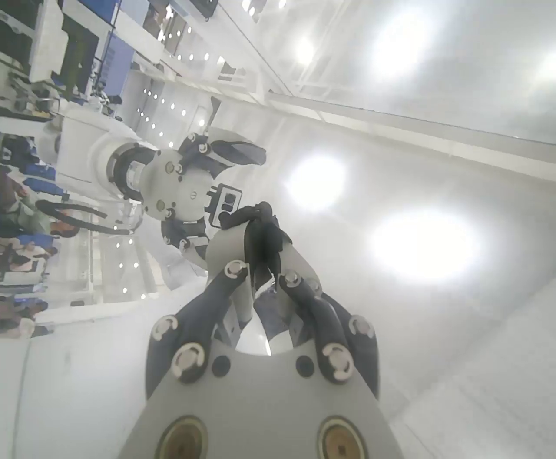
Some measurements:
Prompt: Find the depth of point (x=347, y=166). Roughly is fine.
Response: Looks like 2.53m.

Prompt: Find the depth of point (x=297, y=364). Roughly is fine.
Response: Looks like 0.06m.

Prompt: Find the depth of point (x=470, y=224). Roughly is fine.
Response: Looks like 1.64m.

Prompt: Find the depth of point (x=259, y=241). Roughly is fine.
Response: Looks like 0.13m.

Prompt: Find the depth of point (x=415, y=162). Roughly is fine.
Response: Looks like 2.04m.

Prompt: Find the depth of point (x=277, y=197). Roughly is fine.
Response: Looks like 3.33m.

